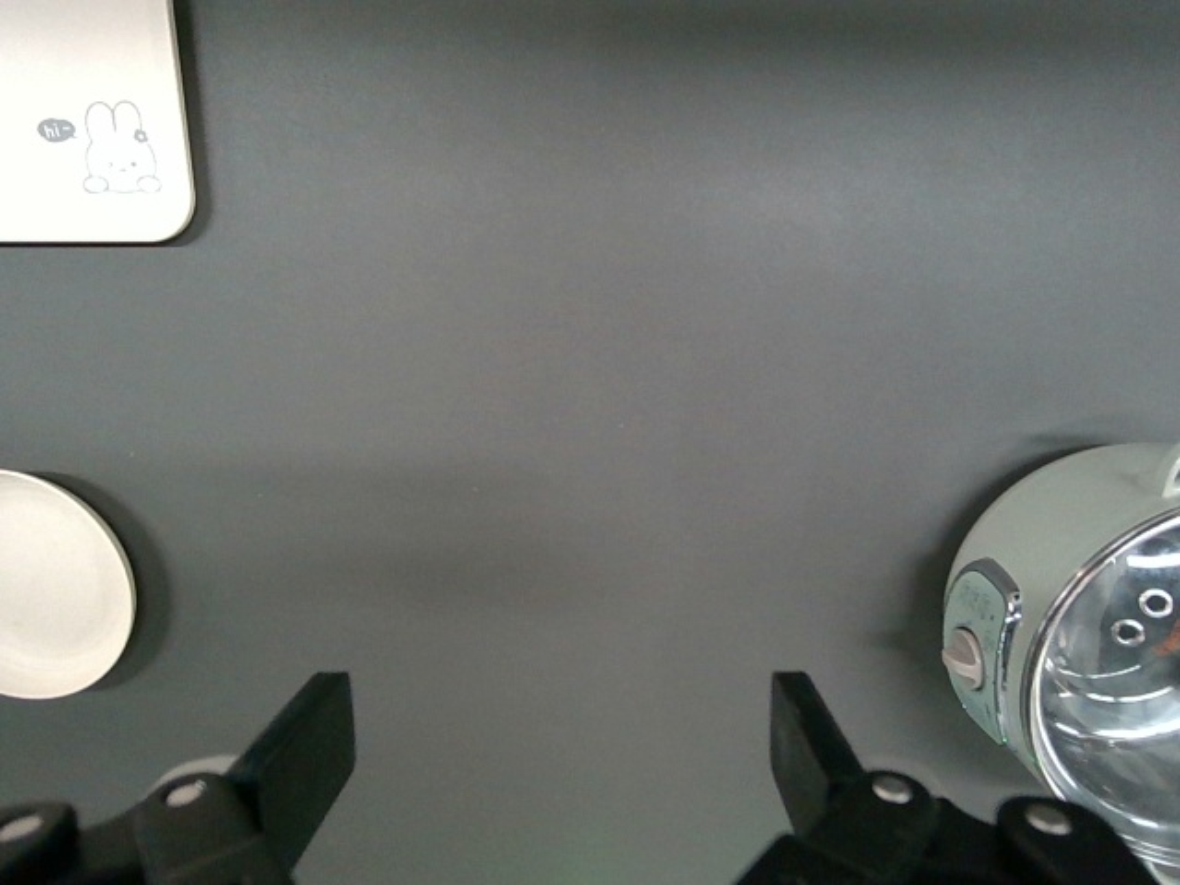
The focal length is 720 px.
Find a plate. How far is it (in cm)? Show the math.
Pixel: (67, 585)
Edge pixels: (67, 493), (67, 694)
Apparent size = 694 - 493 = 201 px
True size ≈ 17.4 cm
Depth = focal length × true size / apparent size = 720 × 17.4 / 201 = 62.3 cm
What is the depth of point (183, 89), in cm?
50.4
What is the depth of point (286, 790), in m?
0.12
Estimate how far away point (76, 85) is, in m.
0.51
